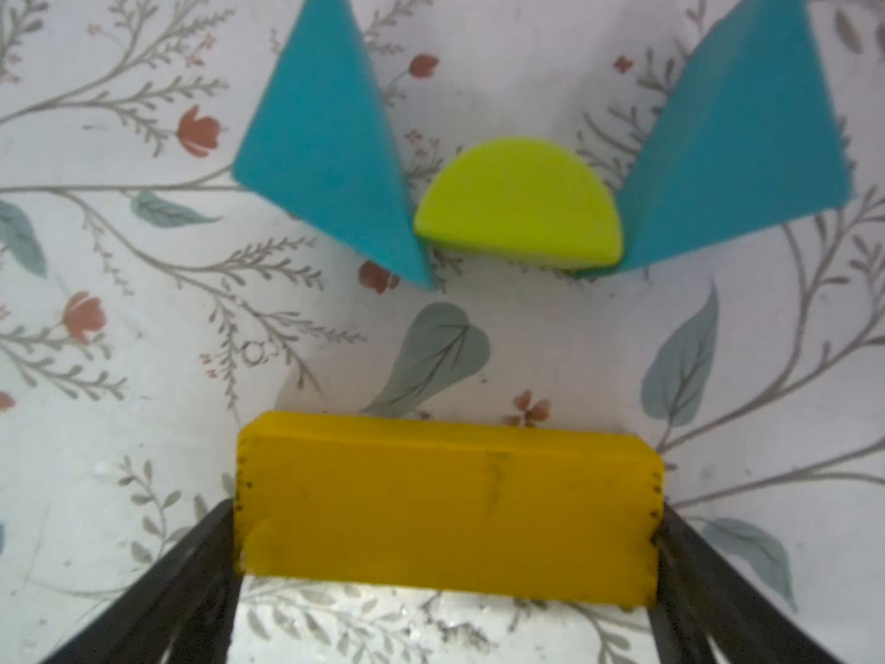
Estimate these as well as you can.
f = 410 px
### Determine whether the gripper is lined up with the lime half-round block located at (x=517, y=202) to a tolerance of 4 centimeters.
No

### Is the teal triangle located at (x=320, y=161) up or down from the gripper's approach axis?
In the gripper's own frame, pointing straight at the teal triangle located at (x=320, y=161) requires the gripper to move up.

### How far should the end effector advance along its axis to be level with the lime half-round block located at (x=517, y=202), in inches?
0.2 inches or so.

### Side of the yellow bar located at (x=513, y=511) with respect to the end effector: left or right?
The yellow bar located at (x=513, y=511)? right.

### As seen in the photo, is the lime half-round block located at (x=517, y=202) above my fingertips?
Yes.

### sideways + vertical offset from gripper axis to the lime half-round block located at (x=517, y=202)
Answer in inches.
The gripper should go 0.5 inches to the right and 2.8 inches up.

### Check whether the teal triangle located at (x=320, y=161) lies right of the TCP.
No

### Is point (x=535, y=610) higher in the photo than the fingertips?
No.

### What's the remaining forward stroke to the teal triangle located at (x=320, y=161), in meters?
Roughly 0.011 meters ahead of the tips.

